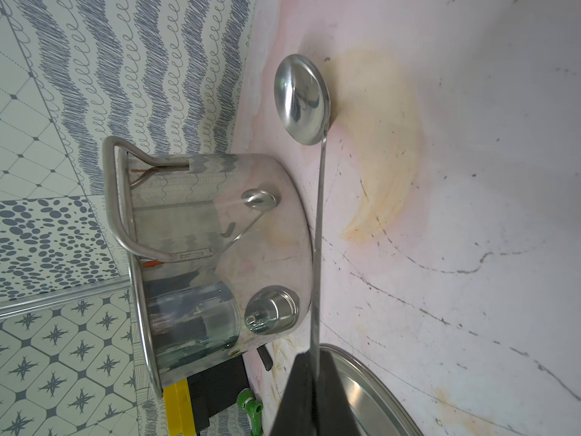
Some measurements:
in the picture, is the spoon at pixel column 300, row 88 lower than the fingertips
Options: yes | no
no
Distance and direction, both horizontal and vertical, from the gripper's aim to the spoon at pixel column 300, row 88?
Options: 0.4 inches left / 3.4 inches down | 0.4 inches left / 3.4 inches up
0.4 inches left / 3.4 inches up
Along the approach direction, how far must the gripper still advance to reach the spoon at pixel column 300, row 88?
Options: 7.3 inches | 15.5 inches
7.3 inches
